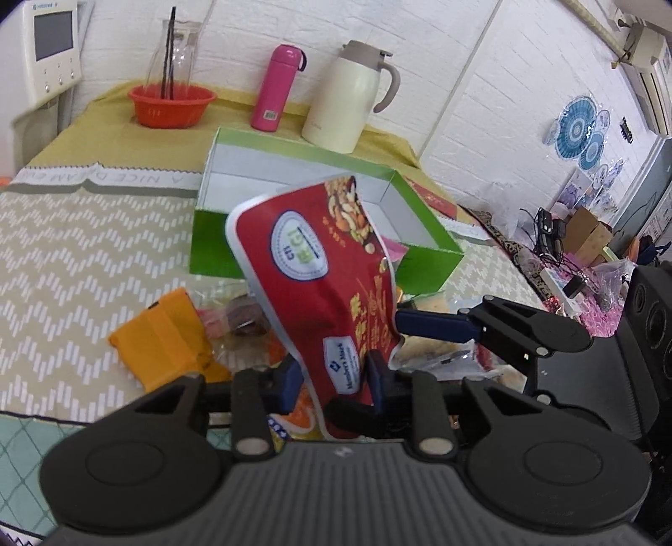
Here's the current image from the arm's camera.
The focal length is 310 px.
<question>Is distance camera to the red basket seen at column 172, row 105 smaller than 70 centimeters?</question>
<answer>yes</answer>
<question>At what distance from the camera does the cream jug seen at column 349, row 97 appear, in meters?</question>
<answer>0.58 meters</answer>
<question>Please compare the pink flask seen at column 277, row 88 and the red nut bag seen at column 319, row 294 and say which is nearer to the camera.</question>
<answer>the red nut bag</answer>
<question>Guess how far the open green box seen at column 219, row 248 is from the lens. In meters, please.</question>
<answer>0.25 meters</answer>
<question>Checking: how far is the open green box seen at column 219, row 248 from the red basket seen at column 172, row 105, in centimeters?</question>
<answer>38 centimeters</answer>
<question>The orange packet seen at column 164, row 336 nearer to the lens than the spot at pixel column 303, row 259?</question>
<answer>no</answer>
